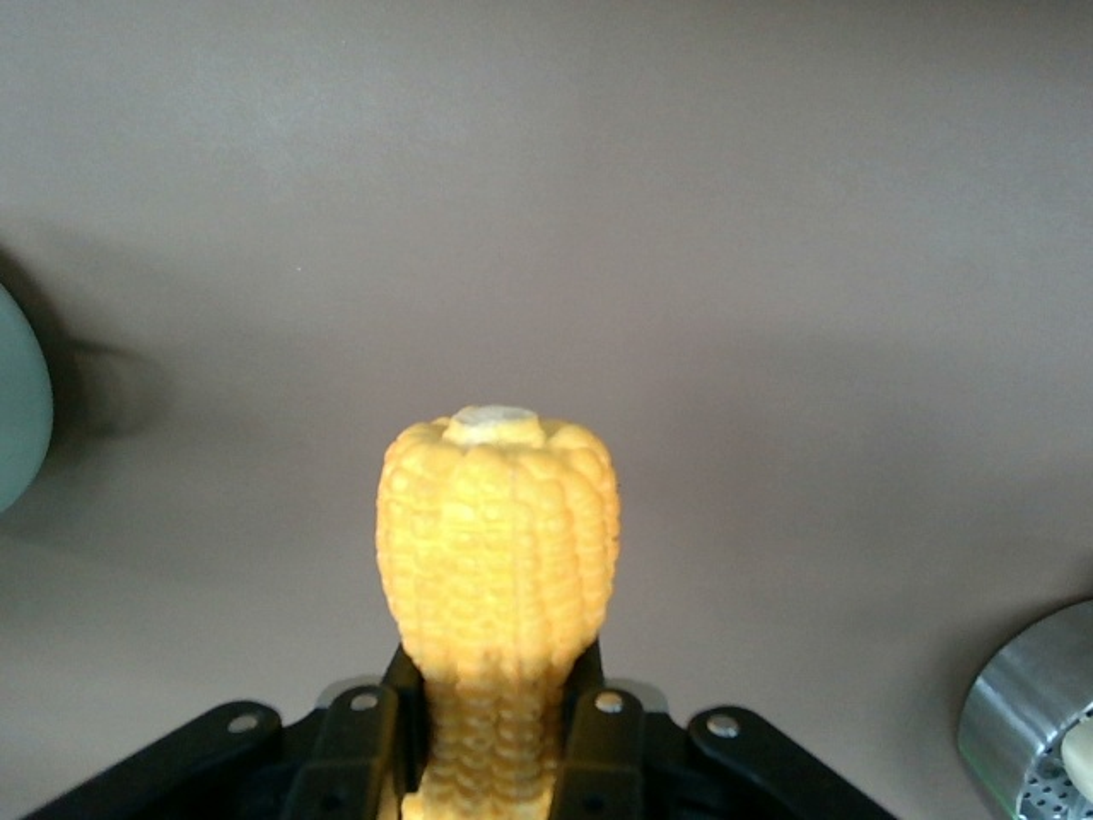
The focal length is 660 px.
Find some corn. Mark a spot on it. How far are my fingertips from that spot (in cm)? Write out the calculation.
Where the fingertips would meet: at (507, 653), depth ≈ 16.4 cm
Corn: at (499, 496), depth ≈ 11.8 cm
Forward = object depth - fingertip depth = 11.8 - 16.4 = -4.6 cm
Right of the fingertips ≈ 0.2 cm
Down from the fingertips ≈ -4.5 cm
Total distance = √(forward² + right² + down²) = √((-4.6)² + 0.2² + (-4.5)²) = 6.4 cm
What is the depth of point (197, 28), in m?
0.416
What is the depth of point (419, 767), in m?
0.129
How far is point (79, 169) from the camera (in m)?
0.447
